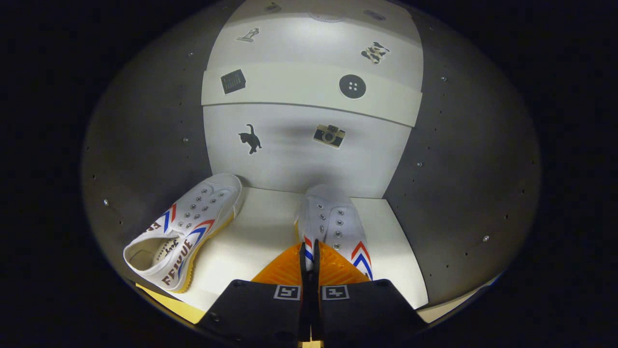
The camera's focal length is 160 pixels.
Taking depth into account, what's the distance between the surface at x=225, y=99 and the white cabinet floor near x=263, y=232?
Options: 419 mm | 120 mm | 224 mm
224 mm
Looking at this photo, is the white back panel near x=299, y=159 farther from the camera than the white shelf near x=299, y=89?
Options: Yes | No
Yes
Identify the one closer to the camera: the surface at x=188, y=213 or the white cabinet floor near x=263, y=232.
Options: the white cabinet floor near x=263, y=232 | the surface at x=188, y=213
the surface at x=188, y=213
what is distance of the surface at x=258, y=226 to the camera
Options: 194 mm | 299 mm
194 mm
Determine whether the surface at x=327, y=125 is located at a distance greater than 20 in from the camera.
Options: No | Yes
No
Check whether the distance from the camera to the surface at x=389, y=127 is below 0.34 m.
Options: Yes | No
Yes
